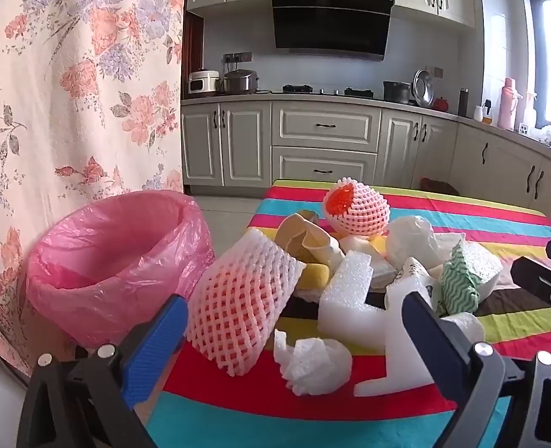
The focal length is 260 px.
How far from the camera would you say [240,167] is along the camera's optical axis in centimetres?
188.7

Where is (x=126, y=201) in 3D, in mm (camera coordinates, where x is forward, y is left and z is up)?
(366, 241, 35)

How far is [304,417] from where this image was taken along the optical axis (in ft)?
0.527

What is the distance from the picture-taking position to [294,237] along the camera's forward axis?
0.850 feet

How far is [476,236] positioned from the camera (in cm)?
36.8

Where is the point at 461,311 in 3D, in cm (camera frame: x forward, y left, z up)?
(19.0, -17.6, -8.5)

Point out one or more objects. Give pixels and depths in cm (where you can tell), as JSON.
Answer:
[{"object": "crumpled white tissue", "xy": [313, 363], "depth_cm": 15.8}, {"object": "striped tablecloth", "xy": [380, 434], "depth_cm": 13.8}, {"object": "floral curtain", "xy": [66, 95]}, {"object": "pink foam net sleeve", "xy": [242, 308]}, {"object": "pink bag", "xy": [116, 258], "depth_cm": 38.9}]

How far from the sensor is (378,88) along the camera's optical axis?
1.840m

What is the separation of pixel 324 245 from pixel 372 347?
107mm

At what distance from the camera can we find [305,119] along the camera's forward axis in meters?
1.630

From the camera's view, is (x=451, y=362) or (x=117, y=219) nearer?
(x=451, y=362)

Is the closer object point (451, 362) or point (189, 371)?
point (451, 362)

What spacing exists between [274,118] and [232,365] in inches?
67.08

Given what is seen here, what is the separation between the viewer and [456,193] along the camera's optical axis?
141.7 centimetres

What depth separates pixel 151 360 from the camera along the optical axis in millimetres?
74

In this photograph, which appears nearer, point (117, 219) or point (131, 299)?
point (131, 299)

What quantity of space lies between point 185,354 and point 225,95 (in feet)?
5.958

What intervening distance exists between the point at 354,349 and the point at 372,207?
0.195 m
